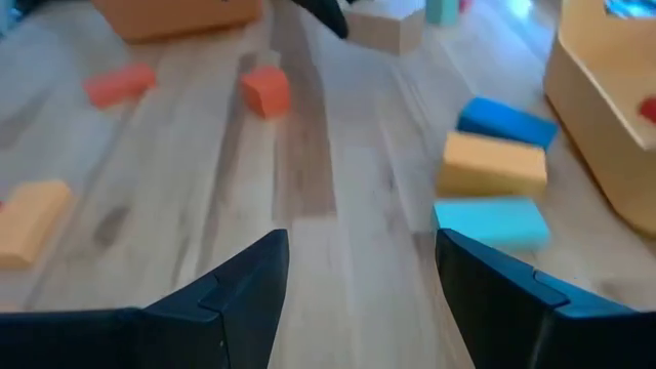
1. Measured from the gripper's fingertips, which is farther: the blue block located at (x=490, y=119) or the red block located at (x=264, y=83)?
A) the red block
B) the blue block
A)
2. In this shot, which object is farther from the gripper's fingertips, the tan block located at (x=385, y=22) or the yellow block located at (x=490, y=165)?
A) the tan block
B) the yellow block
A)
